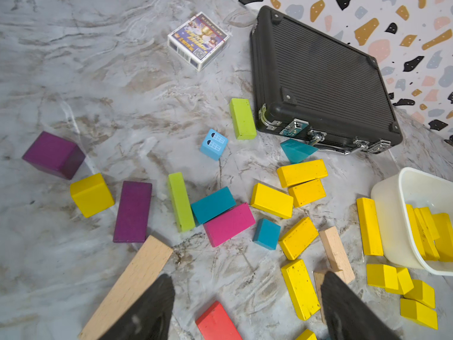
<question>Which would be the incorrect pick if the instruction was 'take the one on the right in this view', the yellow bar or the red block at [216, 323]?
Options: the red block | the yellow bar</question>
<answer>the red block</answer>
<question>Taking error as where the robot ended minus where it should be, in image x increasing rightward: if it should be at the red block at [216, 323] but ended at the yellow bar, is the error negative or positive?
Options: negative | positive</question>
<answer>positive</answer>
